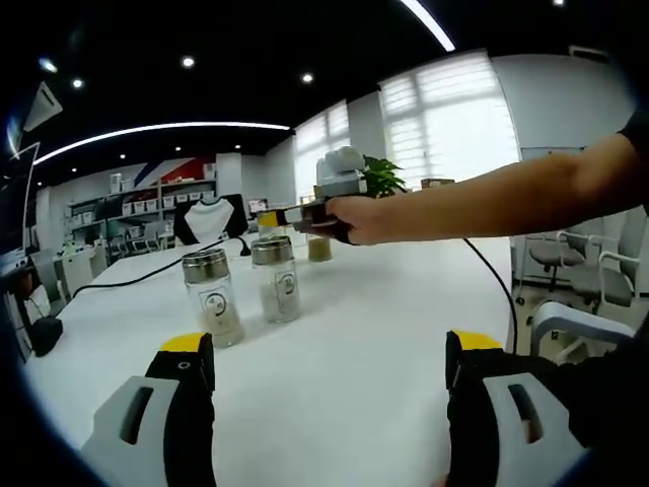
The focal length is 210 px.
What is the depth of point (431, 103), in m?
1.94
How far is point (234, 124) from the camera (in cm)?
307.5
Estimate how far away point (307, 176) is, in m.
3.96
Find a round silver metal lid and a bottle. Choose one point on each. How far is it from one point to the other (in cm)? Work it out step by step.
Round silver metal lid: pixel (271, 251), depth ~ 20.3 cm
Bottle: pixel (206, 271), depth ~ 15.5 cm
Difference across the image ~ 4.8 cm
Depth difference = 20.3 - 15.5 = 4.8 cm
Total distance = sqrt(difference across the image**2 + depth difference**2) = sqrt(4.8**2 + 4.8**2) = 6.8 cm
